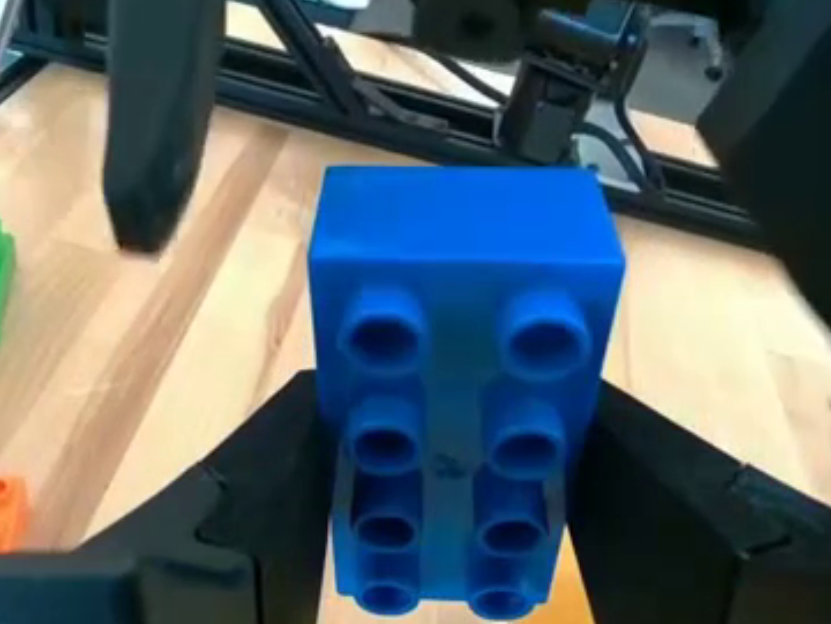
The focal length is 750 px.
* **the blue block at (x=467, y=257) camera depth:** 7.9 cm
* **grip width for the blue block at (x=467, y=257):** 3.2 cm
